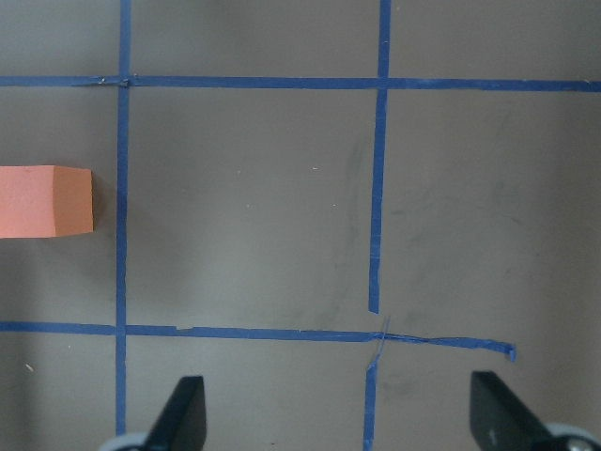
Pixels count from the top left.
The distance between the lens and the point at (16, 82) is 41.6 centimeters.
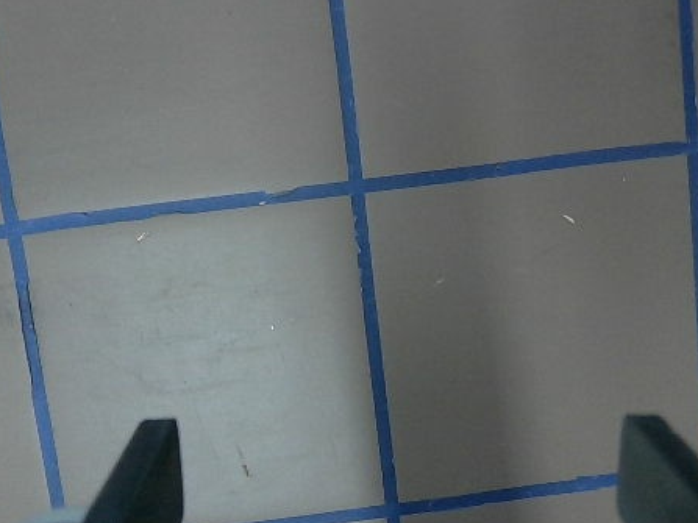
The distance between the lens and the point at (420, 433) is 53.3 centimeters.
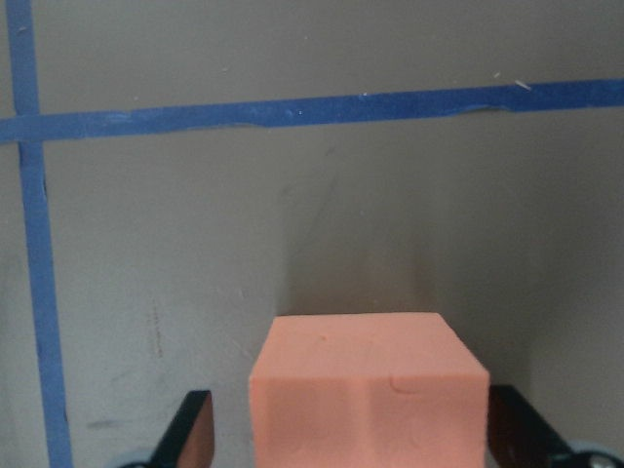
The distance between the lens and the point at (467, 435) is 11.7 centimeters.
